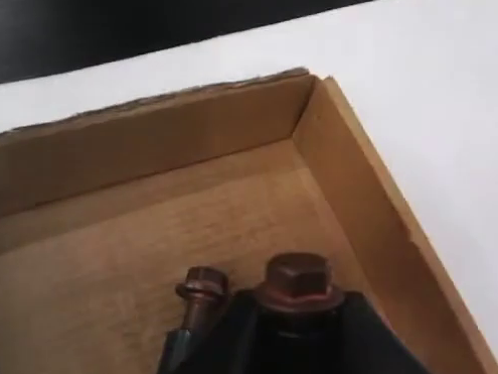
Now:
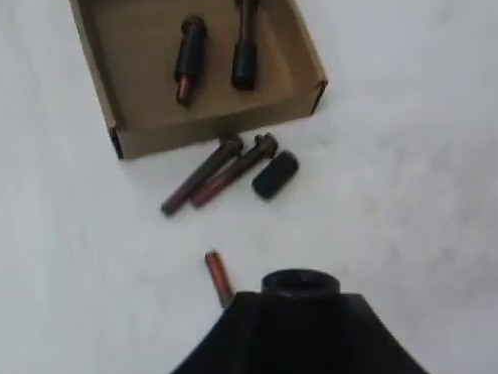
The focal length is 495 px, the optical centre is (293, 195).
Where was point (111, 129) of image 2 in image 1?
out of view
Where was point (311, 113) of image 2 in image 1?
out of view
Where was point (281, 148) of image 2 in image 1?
out of view
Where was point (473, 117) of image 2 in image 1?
out of view
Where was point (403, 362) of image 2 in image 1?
on the gripper
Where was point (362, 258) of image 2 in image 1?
out of view
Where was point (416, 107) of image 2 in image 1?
out of view
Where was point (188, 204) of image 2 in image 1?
out of view
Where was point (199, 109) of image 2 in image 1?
out of view
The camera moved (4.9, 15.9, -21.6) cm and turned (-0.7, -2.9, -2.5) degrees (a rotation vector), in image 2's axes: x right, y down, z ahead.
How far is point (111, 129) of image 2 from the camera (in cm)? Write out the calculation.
Same point in image 1: out of view, so can't triangulate
Depth ≈ 31.8 cm
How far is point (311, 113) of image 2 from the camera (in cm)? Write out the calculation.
Same point in image 1: out of view, so can't triangulate
Depth ≈ 38.8 cm
